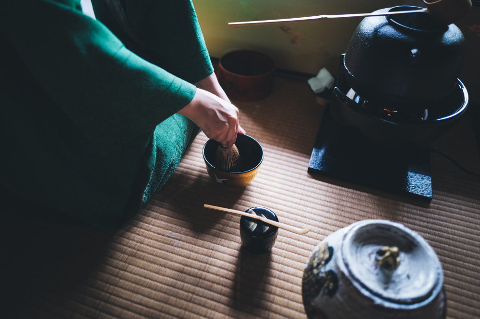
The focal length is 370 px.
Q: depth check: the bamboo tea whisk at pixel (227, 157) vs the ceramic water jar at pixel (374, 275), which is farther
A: bamboo tea whisk
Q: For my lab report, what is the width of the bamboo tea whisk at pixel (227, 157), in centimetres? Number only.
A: 6.3
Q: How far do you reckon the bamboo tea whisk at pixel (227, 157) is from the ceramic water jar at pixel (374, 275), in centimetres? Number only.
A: 39.6
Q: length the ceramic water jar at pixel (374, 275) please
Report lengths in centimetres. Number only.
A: 17.1
